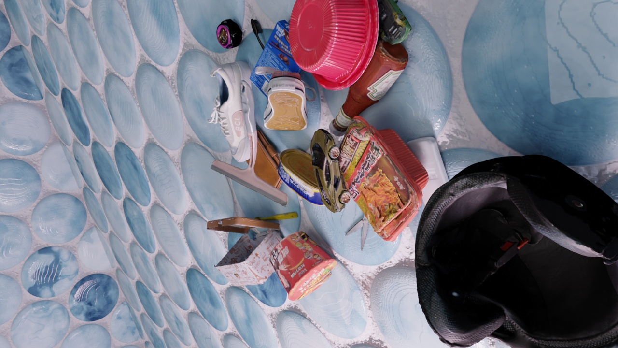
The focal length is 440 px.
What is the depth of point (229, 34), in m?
0.945
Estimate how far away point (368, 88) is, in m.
0.724
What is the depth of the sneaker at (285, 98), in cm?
84.4
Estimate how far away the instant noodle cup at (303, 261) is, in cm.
102.8
